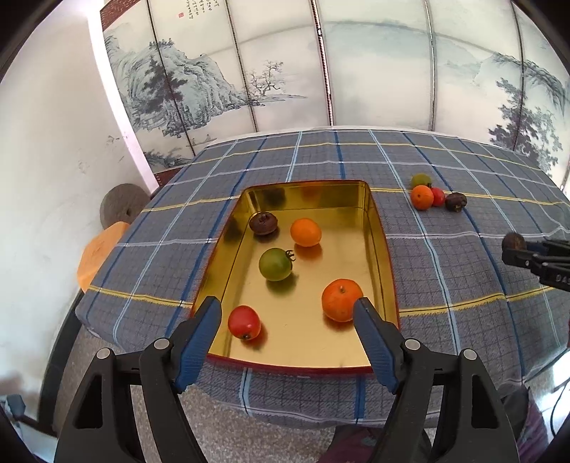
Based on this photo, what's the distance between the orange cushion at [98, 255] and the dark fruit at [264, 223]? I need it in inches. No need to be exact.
31 in
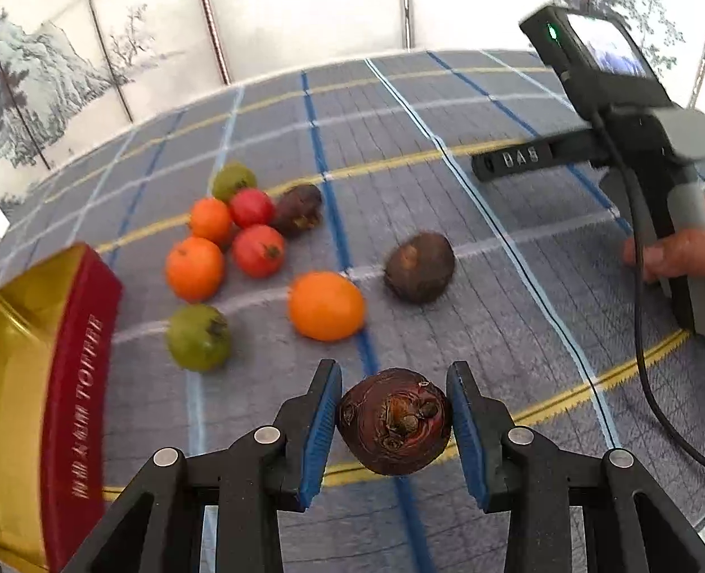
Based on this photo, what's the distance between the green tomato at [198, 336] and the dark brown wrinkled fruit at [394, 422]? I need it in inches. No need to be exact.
5 in
